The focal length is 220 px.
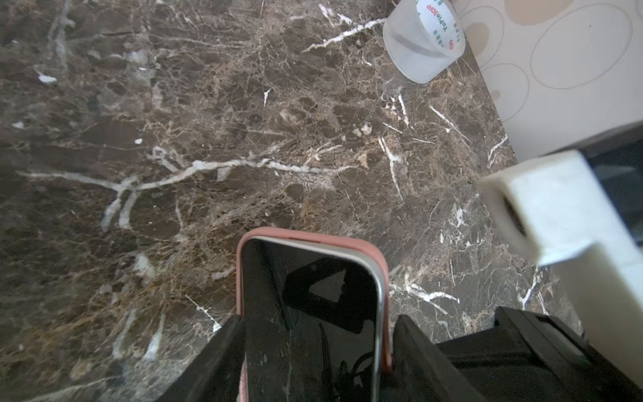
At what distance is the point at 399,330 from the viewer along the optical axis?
0.092 metres

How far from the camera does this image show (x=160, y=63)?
0.167 meters

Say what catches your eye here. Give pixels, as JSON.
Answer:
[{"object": "phone", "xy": [306, 296]}]

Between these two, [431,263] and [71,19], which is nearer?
[71,19]

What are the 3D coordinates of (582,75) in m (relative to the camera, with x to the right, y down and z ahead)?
(0.413, -0.184, 0.352)

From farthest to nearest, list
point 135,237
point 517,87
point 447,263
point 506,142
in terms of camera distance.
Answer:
point 517,87 → point 506,142 → point 447,263 → point 135,237

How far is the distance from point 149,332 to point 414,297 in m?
0.219

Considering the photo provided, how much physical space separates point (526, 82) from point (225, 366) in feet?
1.909

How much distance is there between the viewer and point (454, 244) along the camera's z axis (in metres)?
0.271

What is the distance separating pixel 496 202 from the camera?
0.088 m

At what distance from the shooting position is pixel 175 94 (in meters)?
0.167

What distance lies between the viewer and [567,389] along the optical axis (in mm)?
77

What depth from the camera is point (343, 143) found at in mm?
227

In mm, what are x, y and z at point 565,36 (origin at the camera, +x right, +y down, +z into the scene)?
(390, -244, 356)

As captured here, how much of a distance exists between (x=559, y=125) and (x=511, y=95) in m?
0.091

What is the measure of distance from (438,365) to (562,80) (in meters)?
0.529

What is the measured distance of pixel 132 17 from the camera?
0.165 meters
